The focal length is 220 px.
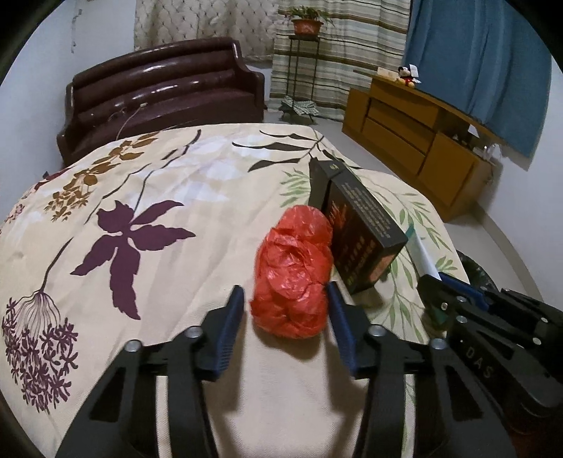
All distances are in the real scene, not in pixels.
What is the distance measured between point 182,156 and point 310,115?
6.619 ft

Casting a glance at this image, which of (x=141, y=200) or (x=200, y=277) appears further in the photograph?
(x=141, y=200)

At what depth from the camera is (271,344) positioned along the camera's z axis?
0.377ft

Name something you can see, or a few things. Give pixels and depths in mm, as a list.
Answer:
- bedspread (147, 169): 224 mm
- red plastic bag (293, 275): 106 mm

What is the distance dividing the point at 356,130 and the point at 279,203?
6.192ft

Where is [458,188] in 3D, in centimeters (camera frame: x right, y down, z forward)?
(103.7, -28.7, 95.0)

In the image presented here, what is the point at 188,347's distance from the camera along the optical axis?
0.07 meters

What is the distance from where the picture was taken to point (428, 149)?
1.08 metres

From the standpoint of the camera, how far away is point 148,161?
258 millimetres

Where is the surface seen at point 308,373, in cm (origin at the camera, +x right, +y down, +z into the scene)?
(1.4, 7.7, 10.5)

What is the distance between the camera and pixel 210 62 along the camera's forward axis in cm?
156.5

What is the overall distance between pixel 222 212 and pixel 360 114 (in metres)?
1.88

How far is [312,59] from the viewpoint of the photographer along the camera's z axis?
1591 mm

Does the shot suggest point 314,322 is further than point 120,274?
No

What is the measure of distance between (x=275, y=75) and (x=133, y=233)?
2505 mm

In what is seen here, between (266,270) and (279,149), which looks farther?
(279,149)

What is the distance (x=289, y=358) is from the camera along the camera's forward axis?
110mm

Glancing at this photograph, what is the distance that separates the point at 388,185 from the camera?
0.779ft
